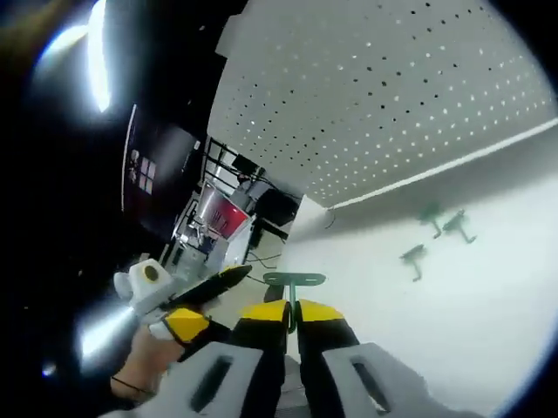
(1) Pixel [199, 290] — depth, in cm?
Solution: 21.8cm
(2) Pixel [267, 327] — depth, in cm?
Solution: 7.1cm
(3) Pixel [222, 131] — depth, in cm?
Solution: 34.8cm
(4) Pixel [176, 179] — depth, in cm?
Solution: 59.5cm
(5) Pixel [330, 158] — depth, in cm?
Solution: 32.3cm
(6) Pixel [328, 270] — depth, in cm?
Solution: 37.8cm
